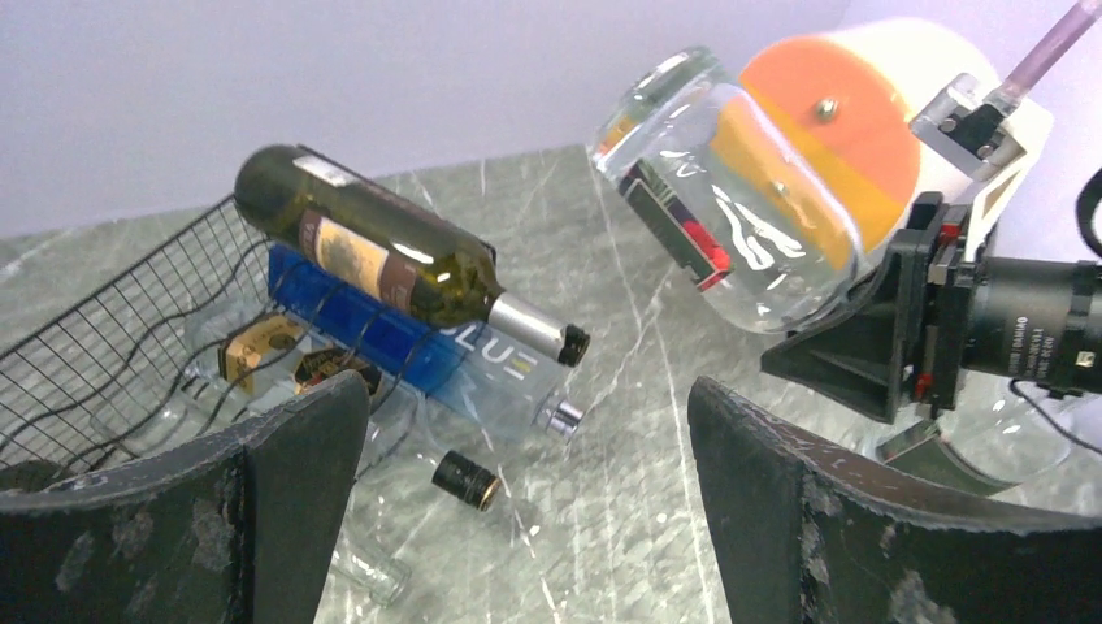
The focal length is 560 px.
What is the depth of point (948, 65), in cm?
52.7
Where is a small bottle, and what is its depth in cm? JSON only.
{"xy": [465, 480], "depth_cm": 41.9}
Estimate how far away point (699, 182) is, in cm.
30.3
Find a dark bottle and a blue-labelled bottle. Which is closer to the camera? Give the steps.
Dark bottle: at (378, 254), depth ≈ 39.2 cm
Blue-labelled bottle: at (391, 343), depth ≈ 47.0 cm
Comparison: 39.2 < 47.0
Closer: dark bottle
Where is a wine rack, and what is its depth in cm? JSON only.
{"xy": [118, 326], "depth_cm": 51.3}
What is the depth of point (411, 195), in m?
0.668
